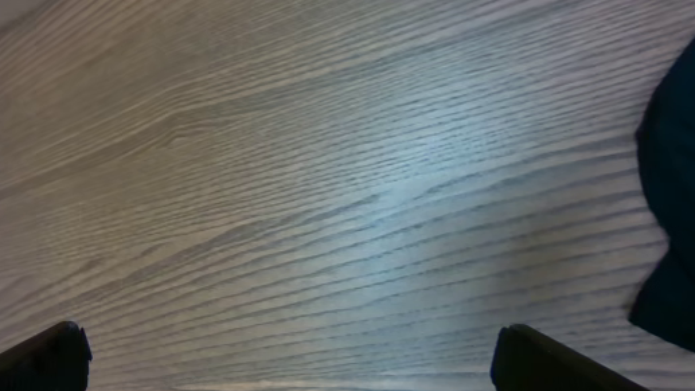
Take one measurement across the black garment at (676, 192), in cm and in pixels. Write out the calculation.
Physical span ≈ 15.0 cm
Endpoints: (676, 61), (676, 343)
Span in pixels = 343 - 61 = 282 px
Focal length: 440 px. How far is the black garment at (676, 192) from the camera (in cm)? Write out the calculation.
Distance = focal length * physical span / span in pixels = 440 * 15.0 / 282 = 23.4 cm
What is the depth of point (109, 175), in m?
0.392
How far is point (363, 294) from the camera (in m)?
0.302
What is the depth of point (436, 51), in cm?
28.2
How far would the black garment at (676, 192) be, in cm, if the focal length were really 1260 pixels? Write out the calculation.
Distance = focal length * physical span / span in pixels = 1260 * 15.0 / 282 = 67.0 cm
